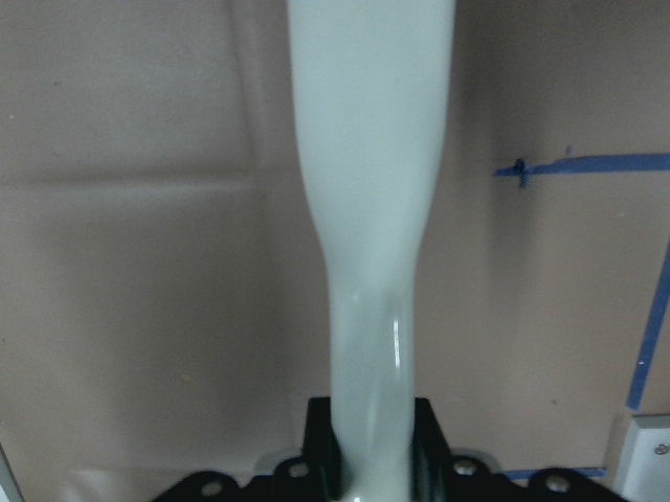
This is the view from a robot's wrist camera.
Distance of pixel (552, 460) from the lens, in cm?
37.4 centimeters

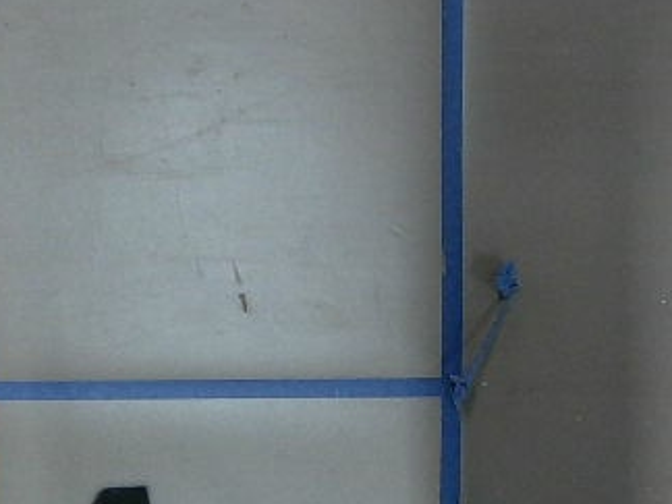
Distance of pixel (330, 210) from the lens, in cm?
46.4 centimeters

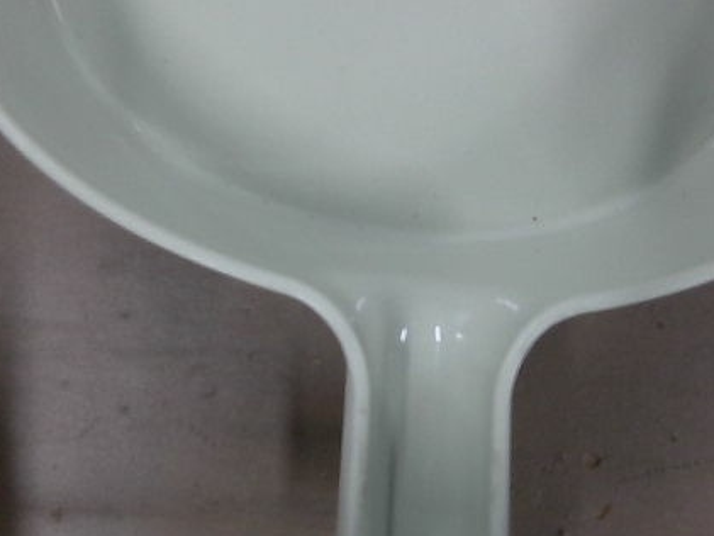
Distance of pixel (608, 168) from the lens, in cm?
20.4 centimeters

